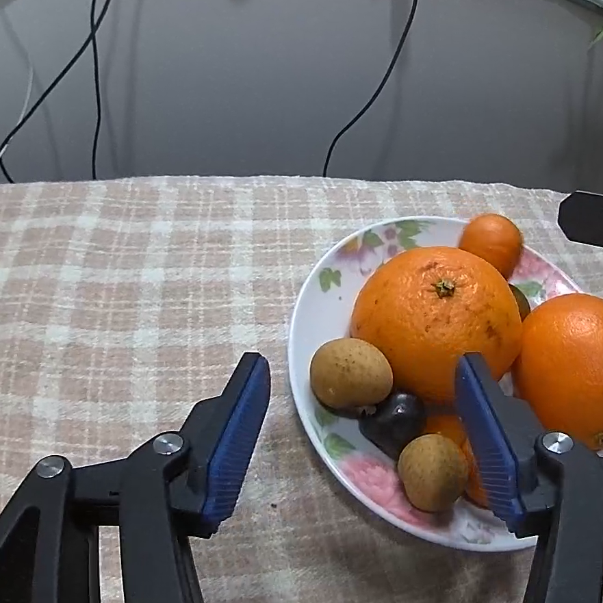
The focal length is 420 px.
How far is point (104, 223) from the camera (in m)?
0.214
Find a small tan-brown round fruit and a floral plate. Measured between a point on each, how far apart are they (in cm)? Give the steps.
Small tan-brown round fruit: pixel (350, 371), depth ≈ 14.1 cm
Floral plate: pixel (361, 467), depth ≈ 13.7 cm
Offset in the image plane ≈ 3.6 cm
Depth offset = 14.1 - 13.7 = 0.4 cm
Distance = √(offset in the image plane² + depth offset²) = √(3.6² + 0.4²) = 3.6 cm
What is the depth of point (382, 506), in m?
0.123
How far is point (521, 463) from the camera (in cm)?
7.0
